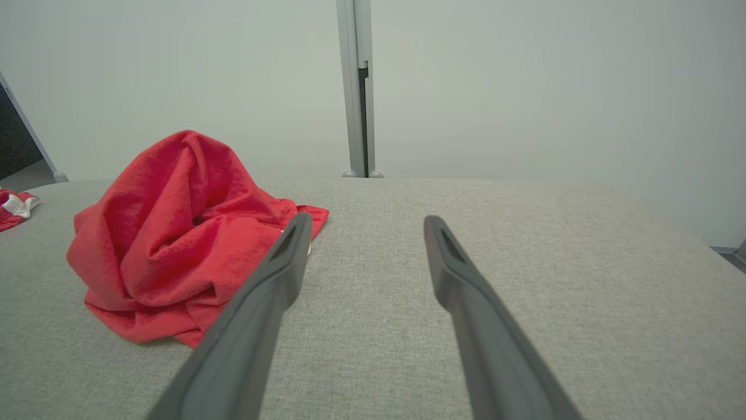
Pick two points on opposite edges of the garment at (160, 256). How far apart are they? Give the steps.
True size ~ 16.1 cm
Endpoints: (97, 315), (249, 175)
Apparent size = sqrt((249 - 97)**2 + (315 - 175)**2) = 207 px
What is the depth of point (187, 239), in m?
0.188
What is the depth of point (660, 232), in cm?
29.7
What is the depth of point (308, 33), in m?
0.590
